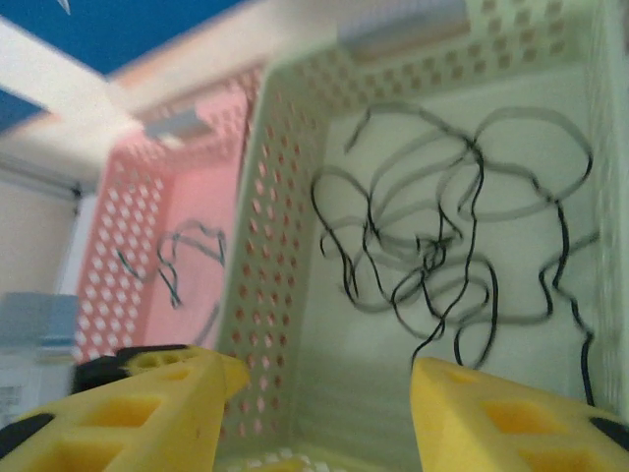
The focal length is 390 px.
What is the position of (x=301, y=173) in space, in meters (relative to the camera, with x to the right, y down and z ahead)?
(-0.009, -0.051, 0.314)

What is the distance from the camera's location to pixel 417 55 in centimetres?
25.4

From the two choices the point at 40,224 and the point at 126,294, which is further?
the point at 40,224

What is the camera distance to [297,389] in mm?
293

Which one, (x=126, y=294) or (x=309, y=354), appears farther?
(x=126, y=294)

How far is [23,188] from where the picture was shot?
0.633 metres

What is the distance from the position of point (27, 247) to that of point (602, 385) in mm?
767

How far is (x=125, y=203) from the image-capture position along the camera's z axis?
0.415 meters

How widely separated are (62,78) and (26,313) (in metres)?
0.316

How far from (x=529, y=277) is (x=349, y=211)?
134 millimetres

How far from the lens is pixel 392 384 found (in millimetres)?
253

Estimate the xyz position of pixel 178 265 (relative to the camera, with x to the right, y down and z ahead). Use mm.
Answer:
(-146, 31, 419)

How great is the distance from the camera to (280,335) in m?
0.286

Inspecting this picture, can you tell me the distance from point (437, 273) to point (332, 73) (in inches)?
6.37

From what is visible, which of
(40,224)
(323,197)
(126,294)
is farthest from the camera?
(40,224)

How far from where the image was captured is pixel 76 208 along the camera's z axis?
2.255 ft

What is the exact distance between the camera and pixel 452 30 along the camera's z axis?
9.12 inches

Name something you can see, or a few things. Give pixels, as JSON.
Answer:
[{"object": "thin dark wire", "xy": [178, 237]}]
